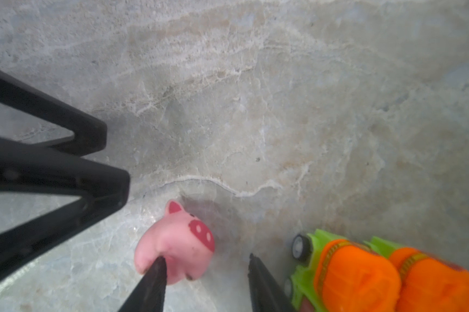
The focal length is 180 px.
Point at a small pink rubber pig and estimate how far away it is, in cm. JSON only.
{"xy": [179, 238], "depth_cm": 8.3}
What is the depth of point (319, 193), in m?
0.11
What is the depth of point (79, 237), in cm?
12.0
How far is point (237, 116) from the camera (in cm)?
11.1
